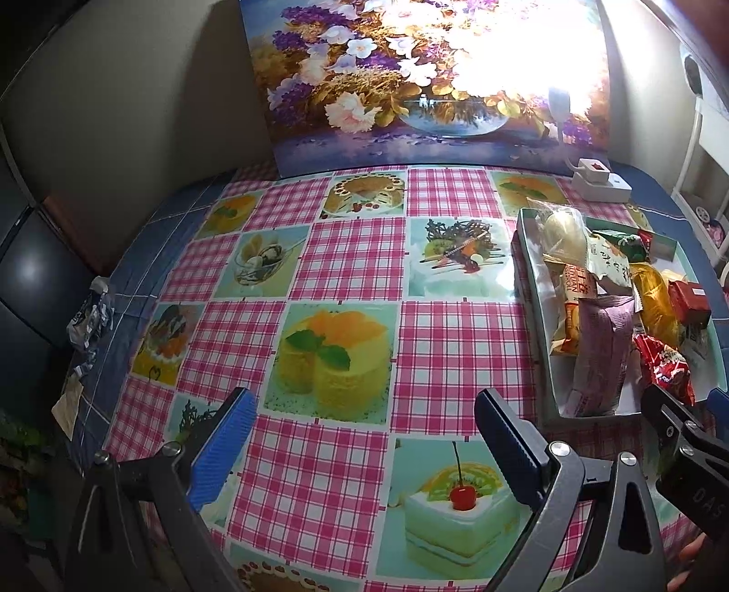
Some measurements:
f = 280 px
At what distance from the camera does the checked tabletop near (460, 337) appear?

Somewhere near 237 mm.

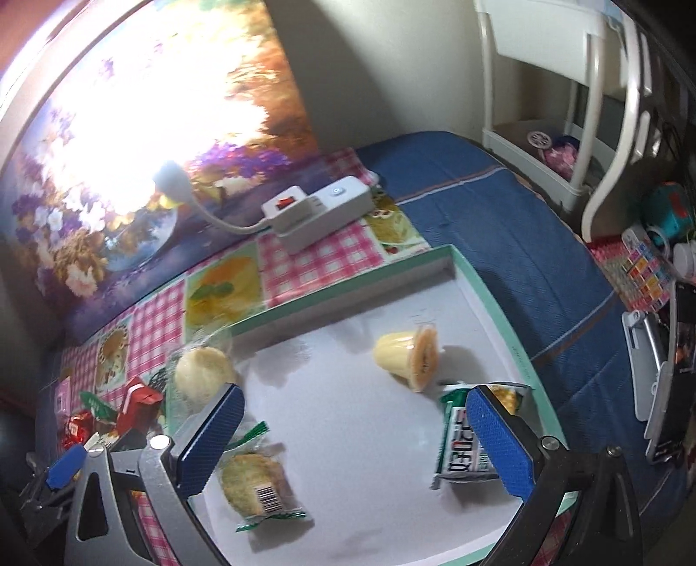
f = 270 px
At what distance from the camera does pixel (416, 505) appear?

Somewhere near 147 mm.

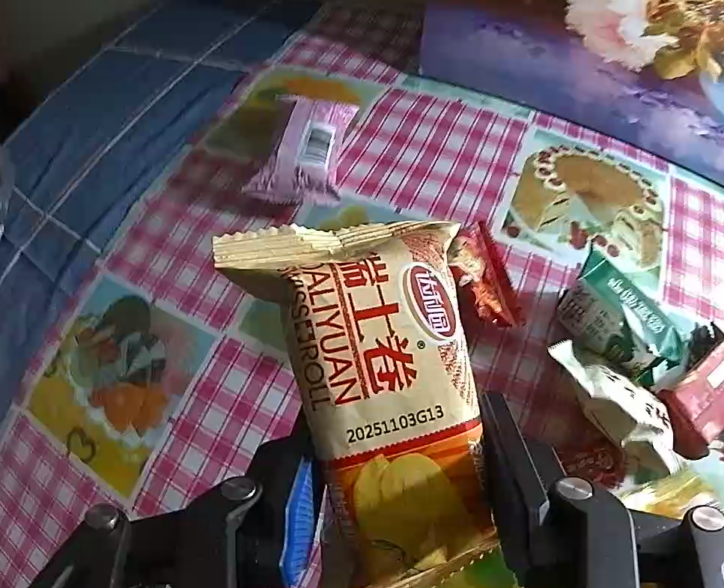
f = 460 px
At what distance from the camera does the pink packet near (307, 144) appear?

Somewhere near 292 mm.

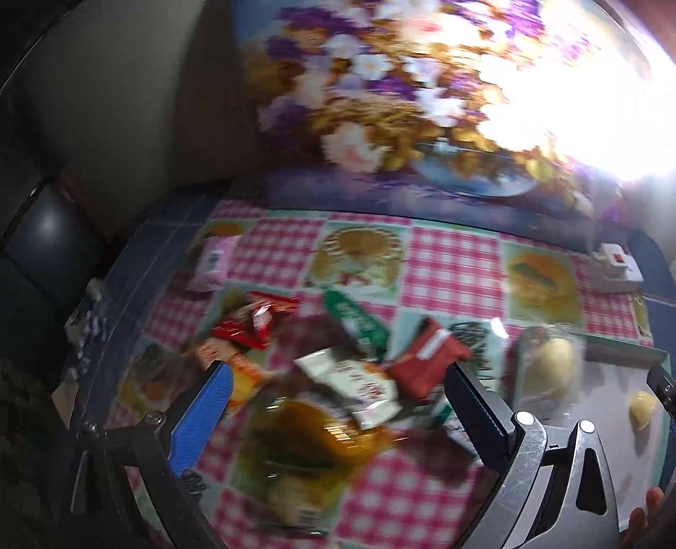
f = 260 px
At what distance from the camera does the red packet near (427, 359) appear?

Somewhere near 216 mm.

